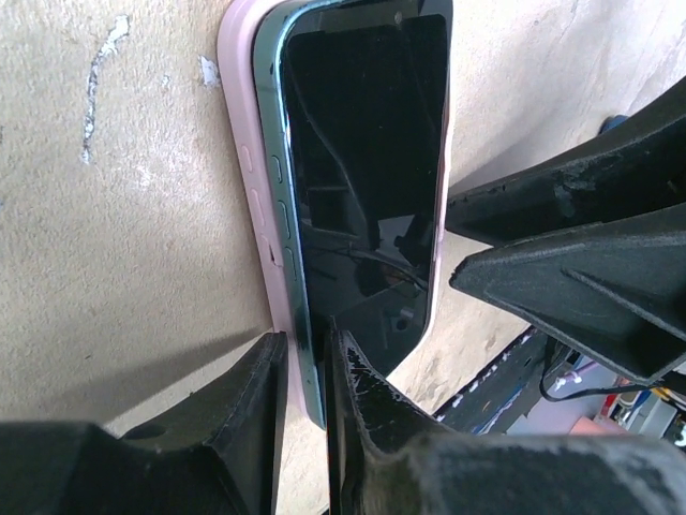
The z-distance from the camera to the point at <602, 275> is 158 millimeters.
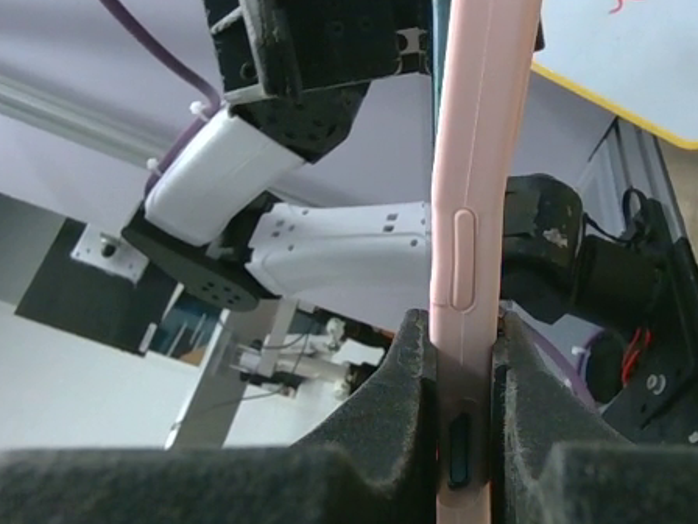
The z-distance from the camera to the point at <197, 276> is 570 millimeters.
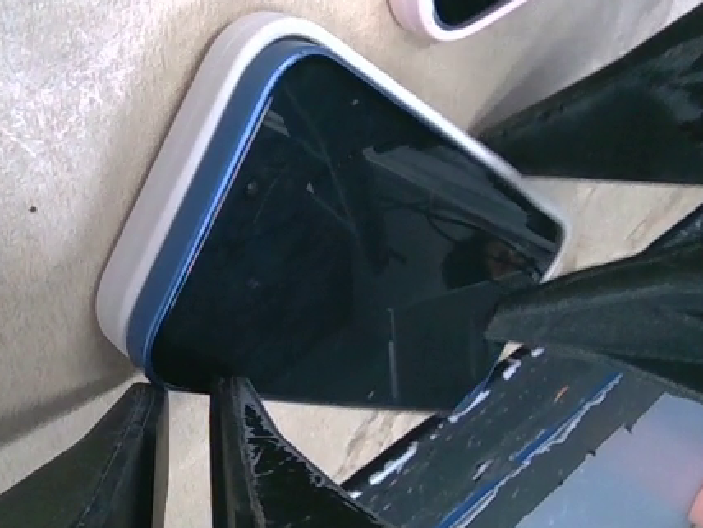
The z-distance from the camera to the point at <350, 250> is 162 millimeters.
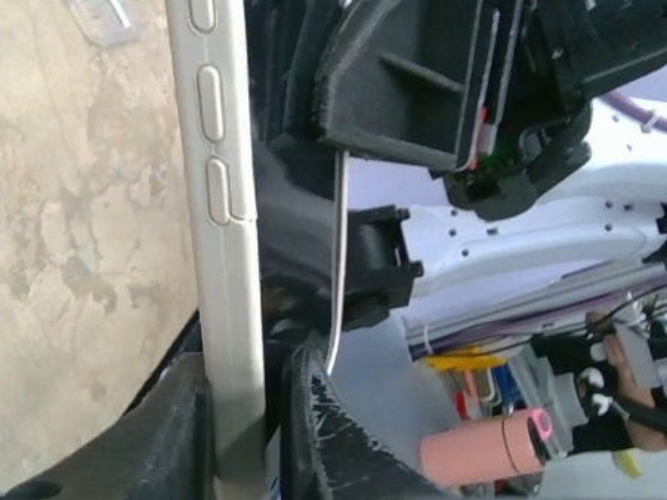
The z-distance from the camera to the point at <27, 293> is 359 millimeters.
